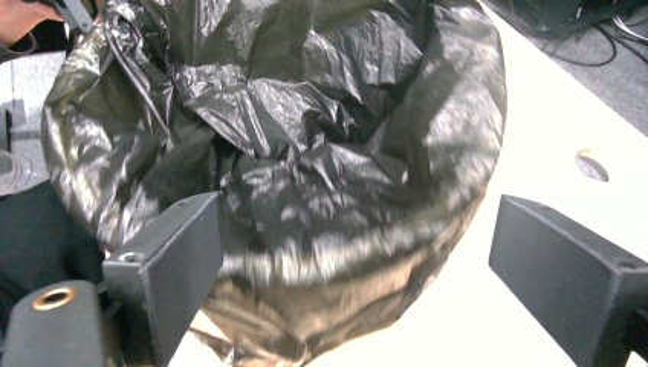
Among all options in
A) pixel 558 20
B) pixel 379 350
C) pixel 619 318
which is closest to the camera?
pixel 619 318

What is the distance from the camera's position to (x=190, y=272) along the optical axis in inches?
3.07

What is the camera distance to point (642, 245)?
32.8 centimetres

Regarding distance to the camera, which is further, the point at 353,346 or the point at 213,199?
the point at 353,346

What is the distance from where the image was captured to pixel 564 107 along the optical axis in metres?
0.417

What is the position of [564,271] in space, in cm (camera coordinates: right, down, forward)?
(5.2, 1.9, 7.1)

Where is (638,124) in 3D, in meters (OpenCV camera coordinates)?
(1.196, -0.223, 1.256)

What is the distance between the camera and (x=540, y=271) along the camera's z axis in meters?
0.078

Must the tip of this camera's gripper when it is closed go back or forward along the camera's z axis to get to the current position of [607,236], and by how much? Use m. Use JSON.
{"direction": "forward", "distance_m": 0.220}

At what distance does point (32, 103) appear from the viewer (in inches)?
49.29

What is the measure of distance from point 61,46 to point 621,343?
4.964 feet

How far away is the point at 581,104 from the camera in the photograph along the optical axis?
1.380 feet

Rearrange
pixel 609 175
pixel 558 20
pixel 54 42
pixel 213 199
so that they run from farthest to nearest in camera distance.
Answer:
1. pixel 558 20
2. pixel 54 42
3. pixel 609 175
4. pixel 213 199

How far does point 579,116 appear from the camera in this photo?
410mm

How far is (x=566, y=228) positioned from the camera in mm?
73

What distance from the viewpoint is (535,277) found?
0.262 feet

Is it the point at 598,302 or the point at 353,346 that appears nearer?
the point at 598,302

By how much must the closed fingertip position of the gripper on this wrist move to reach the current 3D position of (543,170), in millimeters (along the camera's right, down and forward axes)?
(238, -21, 258)

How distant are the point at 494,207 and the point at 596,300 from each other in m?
0.310

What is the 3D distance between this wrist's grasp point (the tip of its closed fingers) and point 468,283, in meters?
0.249

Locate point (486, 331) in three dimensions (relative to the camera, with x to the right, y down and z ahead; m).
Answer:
(0.143, 0.130, 0.289)

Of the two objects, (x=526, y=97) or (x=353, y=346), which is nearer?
(x=353, y=346)

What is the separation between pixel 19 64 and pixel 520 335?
1.871 meters

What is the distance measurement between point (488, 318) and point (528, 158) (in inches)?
7.57

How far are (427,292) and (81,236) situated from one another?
1.333 feet

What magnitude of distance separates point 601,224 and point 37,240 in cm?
62.5

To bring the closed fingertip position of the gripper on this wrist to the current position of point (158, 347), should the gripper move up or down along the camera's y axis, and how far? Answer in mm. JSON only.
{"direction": "down", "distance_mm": 25}
